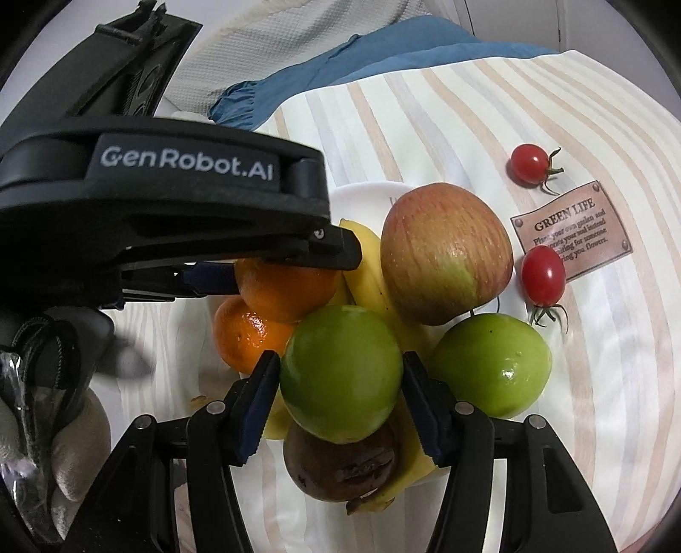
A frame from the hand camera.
The spot at pixel x=397, y=270 sits 4.0 in from the camera.
The green apple at x=493, y=365 sits 3.4 in from the camera.
The dark brown fruit at x=340, y=463 sits 3.7 in from the camera.
The spot at pixel x=522, y=113 sits 5.0 in from the camera.
The spot at pixel x=335, y=466 sits 3.7 in from the camera.
The spot at pixel x=396, y=195 sits 5.9 in from the camera.
The dark brown fruit at x=340, y=463 lies at a distance from the green apple at x=493, y=365 of about 2.9 in.
Of the pair the spot at pixel x=346, y=312 and the spot at pixel x=220, y=323, the one farther out is the spot at pixel x=220, y=323.
